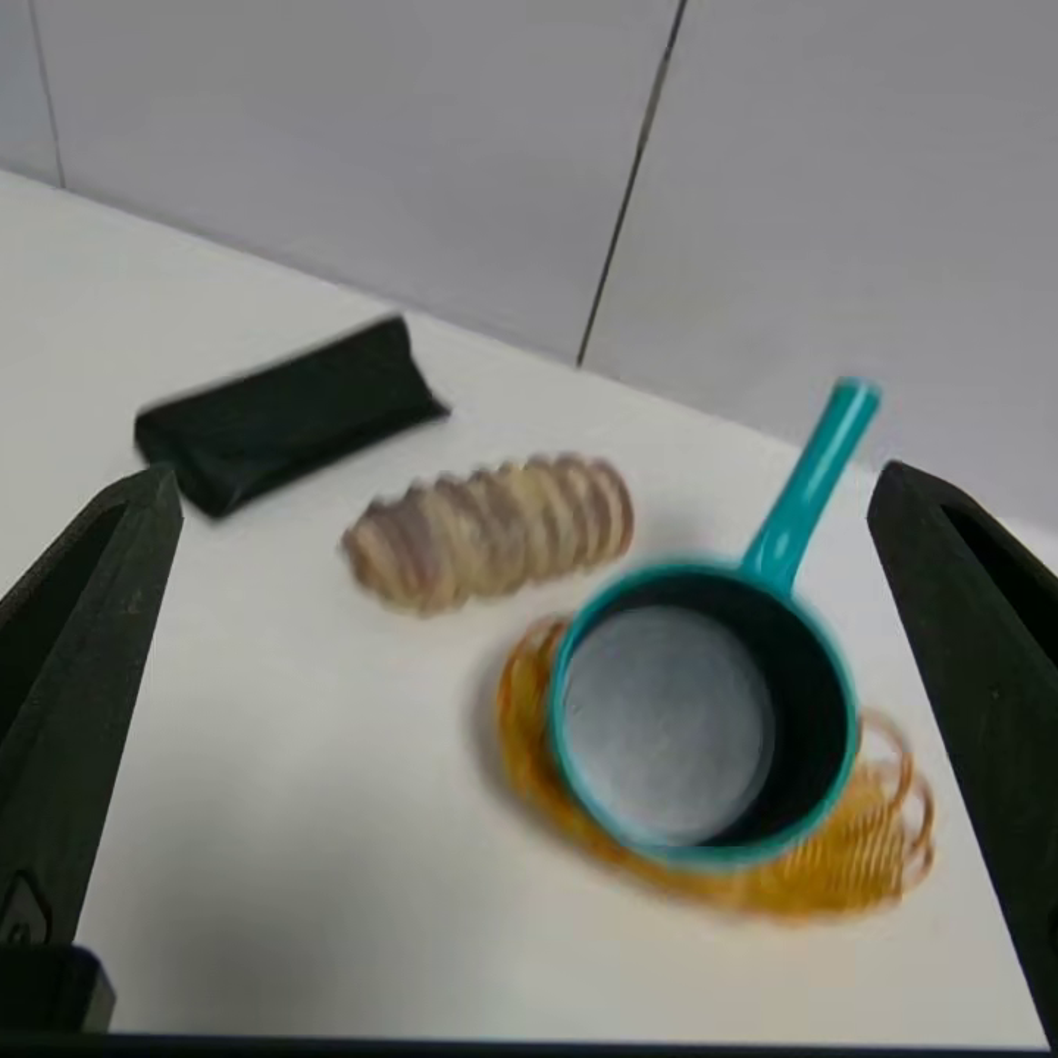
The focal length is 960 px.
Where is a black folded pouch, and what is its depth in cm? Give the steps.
Position in the image: (291, 412)
Edges: (264, 367), (312, 473)
Size in the image = √((312 − 264)² + (473 − 367)²) = 116 px
Actual size ≈ 6.6 cm
Distance = focal length × actual size ÷ size in the image = 960 × 6.6 ÷ 116 = 54.6 cm
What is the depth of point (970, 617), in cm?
9.6
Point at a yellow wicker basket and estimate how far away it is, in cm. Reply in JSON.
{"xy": [858, 854], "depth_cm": 37.7}
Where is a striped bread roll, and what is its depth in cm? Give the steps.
Position in the image: (490, 528)
Edges: (350, 568), (630, 495)
Size in the image = √((630 − 350)² + (568 − 495)²) = 289 px
Actual size ≈ 15.3 cm
Distance = focal length × actual size ÷ size in the image = 960 × 15.3 ÷ 289 = 50.8 cm
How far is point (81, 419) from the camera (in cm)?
54.7
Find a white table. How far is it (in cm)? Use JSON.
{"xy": [284, 823], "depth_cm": 40.0}
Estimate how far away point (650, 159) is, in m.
0.52
